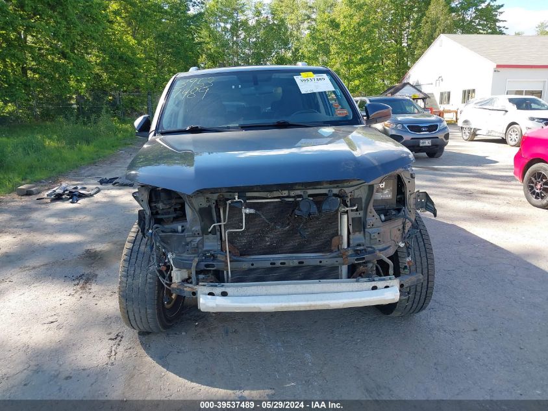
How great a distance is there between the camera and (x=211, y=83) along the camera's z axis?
14.3ft

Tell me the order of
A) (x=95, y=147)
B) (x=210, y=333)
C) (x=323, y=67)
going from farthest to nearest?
(x=95, y=147) > (x=323, y=67) > (x=210, y=333)

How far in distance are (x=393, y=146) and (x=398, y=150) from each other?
6.4 inches

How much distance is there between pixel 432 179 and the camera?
364 inches

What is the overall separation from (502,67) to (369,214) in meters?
27.6

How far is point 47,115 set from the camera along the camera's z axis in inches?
778

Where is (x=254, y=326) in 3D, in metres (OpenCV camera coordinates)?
(-0.15, 0.97, 3.41)

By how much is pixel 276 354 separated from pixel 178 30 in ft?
101

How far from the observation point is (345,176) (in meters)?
2.54

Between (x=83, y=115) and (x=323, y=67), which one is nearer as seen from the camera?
(x=323, y=67)

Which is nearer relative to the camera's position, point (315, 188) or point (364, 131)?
point (315, 188)

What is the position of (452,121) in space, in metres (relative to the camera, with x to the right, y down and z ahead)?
(12.12, -5.74, 28.82)

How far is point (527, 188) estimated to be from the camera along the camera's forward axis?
7.02m

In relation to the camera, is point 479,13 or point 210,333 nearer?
point 210,333

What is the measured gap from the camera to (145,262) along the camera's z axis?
3.08 metres

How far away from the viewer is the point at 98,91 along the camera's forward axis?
21961 millimetres

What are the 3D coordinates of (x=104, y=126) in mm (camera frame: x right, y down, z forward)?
(-7045, -3260, 17600)

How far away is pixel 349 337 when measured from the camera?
3212 millimetres

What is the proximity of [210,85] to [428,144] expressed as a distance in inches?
350

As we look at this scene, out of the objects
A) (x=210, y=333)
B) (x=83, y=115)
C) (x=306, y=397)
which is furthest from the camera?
(x=83, y=115)

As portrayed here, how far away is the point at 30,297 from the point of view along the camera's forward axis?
394 cm

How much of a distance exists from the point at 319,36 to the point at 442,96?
429 inches

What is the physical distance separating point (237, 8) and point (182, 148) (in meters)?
52.3
